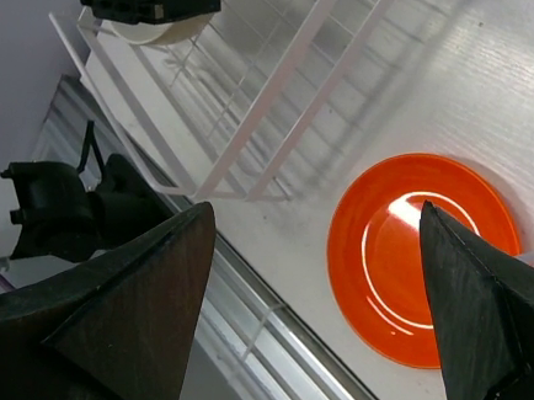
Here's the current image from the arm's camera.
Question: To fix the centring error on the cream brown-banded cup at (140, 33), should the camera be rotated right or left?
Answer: Left

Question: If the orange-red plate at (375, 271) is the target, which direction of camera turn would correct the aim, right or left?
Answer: Right

